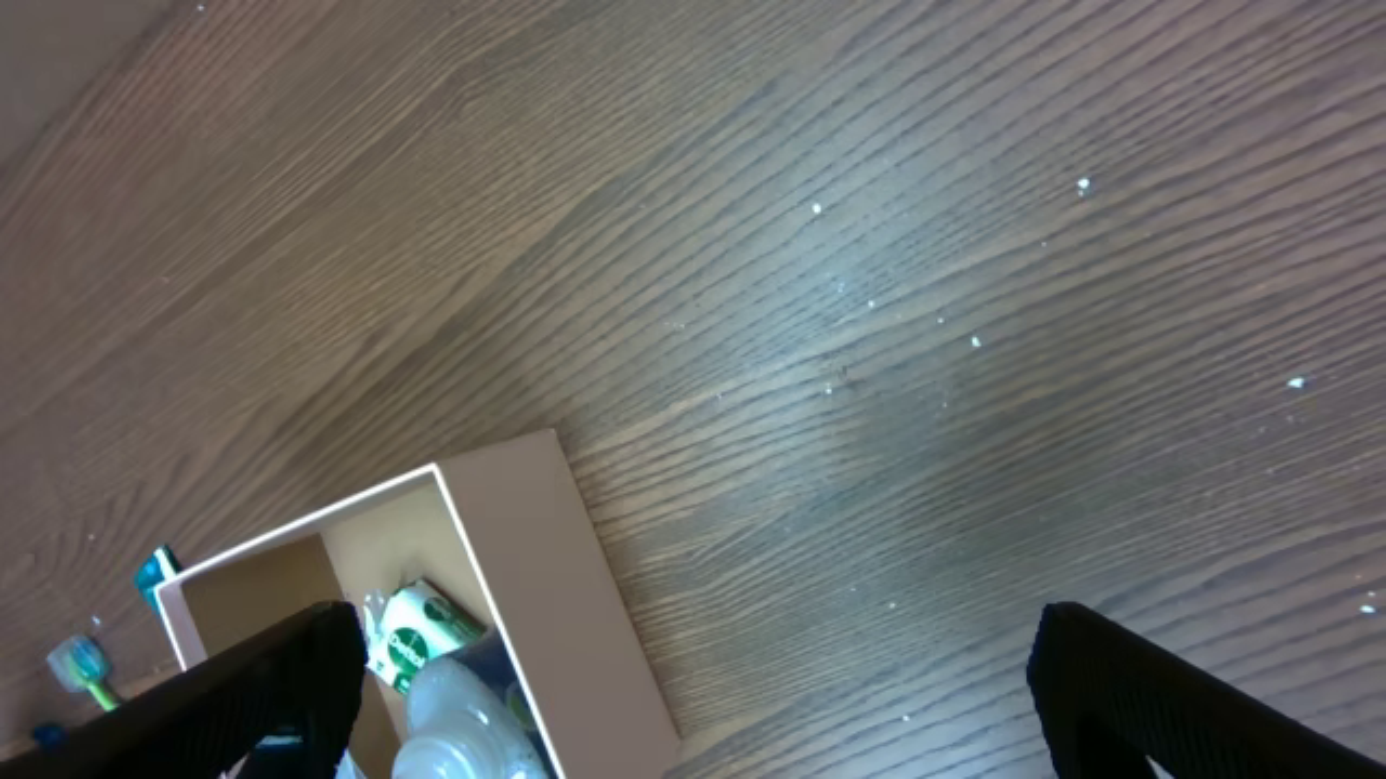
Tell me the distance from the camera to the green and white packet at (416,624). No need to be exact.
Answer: 392 mm
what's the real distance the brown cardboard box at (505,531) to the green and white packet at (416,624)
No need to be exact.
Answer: 124 mm
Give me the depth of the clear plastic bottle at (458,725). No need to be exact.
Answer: 285 mm
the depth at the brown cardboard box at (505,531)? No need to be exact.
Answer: 316 mm
